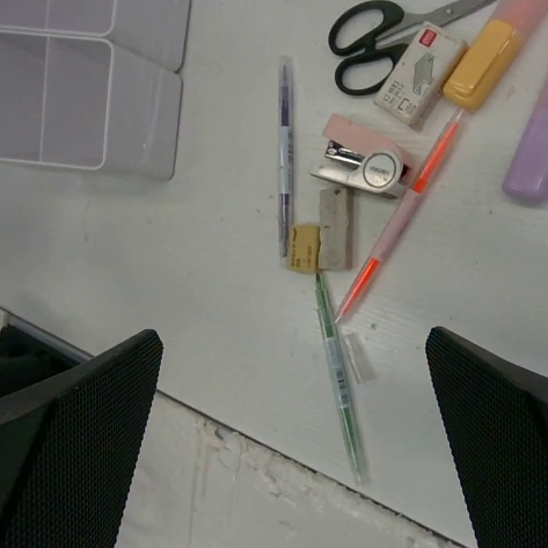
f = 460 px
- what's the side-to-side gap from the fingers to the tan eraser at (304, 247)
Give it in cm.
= right by 0.6
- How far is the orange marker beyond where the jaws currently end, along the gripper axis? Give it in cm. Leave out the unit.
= 16.5
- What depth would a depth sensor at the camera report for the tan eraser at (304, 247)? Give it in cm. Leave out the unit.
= 31.4
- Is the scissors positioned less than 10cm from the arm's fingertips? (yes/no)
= No.
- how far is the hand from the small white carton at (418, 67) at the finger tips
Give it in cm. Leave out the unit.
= 19.5
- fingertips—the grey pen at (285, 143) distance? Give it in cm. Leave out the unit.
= 21.0
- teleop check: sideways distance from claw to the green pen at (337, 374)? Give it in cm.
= right by 2.8
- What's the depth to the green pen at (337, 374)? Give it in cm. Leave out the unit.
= 30.8
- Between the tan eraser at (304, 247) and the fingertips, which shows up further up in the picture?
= The tan eraser at (304, 247).
